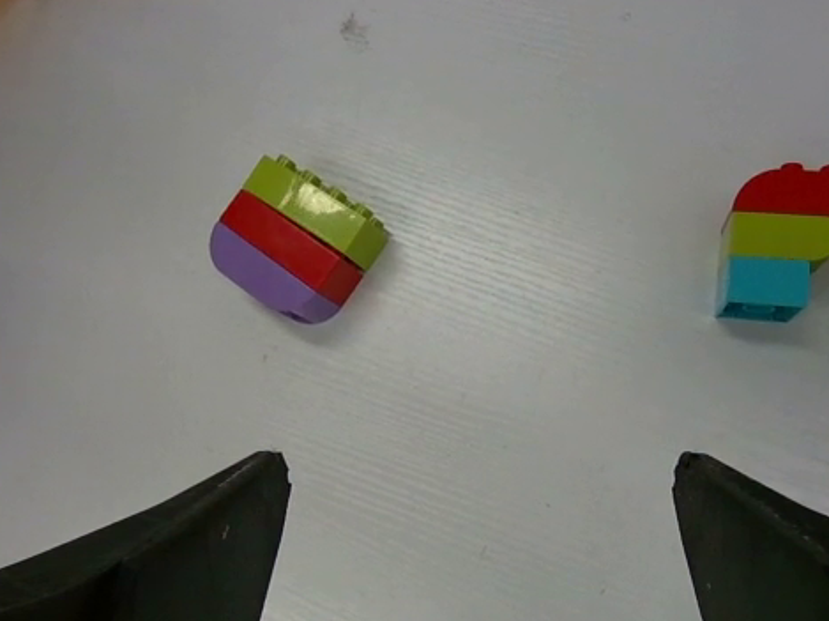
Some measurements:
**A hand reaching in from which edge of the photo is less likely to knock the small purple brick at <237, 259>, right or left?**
right

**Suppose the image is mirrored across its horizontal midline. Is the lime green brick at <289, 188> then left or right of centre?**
left

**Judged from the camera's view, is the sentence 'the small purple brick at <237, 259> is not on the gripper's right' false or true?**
true

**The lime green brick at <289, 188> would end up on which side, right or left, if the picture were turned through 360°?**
left

